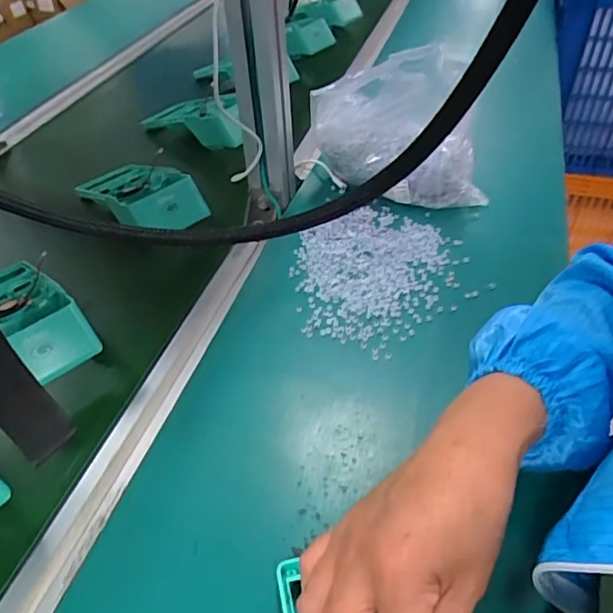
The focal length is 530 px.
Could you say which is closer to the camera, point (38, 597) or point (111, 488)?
point (38, 597)

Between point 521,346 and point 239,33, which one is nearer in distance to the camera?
point 521,346

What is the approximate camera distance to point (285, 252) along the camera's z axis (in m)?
0.535

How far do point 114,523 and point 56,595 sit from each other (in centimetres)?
5.0

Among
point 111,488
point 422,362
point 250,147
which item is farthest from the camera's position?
point 250,147

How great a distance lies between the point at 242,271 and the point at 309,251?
0.235ft

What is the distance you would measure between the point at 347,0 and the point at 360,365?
31.49 inches

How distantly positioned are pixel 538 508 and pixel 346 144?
1.333ft

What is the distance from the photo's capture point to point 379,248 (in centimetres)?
54.1

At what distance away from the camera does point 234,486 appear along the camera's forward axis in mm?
365

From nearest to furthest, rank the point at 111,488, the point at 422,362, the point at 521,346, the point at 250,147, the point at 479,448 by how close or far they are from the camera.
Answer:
the point at 479,448 → the point at 521,346 → the point at 111,488 → the point at 422,362 → the point at 250,147

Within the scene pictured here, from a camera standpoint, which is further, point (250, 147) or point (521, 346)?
point (250, 147)

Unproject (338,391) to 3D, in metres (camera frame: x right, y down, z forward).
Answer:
(0.026, 0.068, 0.425)

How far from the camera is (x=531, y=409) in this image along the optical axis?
28.2cm

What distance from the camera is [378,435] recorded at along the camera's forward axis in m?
0.388

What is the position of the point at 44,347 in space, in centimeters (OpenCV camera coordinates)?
(-21.4, 3.4, 43.0)

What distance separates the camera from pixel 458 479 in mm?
253

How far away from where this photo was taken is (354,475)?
365mm

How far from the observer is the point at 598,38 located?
102.2cm

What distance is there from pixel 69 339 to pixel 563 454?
14.68 inches

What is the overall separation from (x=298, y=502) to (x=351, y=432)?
0.066m

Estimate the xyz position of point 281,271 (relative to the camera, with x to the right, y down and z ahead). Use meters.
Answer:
(-0.025, -0.035, 0.520)

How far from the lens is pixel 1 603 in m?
0.324
